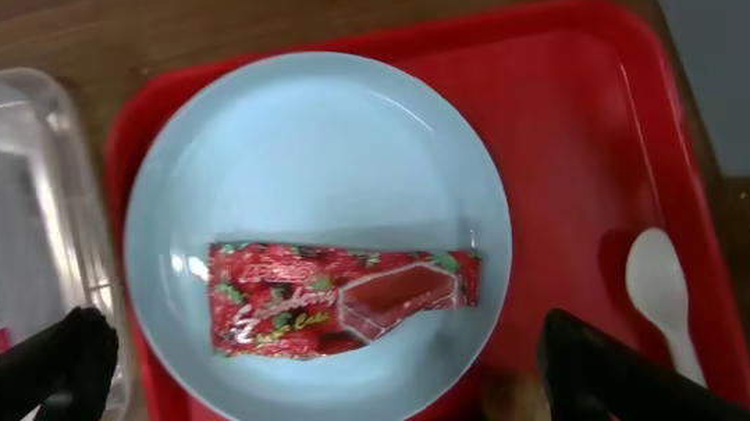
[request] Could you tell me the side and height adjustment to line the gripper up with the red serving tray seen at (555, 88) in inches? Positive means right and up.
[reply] [5, 0]
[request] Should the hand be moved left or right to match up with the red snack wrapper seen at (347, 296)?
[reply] right
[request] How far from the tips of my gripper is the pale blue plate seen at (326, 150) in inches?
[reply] 6
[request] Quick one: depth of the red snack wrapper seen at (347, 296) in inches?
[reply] 9
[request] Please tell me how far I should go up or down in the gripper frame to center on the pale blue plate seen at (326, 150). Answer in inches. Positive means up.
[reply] -1
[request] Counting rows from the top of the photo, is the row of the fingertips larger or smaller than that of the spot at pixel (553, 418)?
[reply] smaller
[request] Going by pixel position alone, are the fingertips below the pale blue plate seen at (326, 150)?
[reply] yes
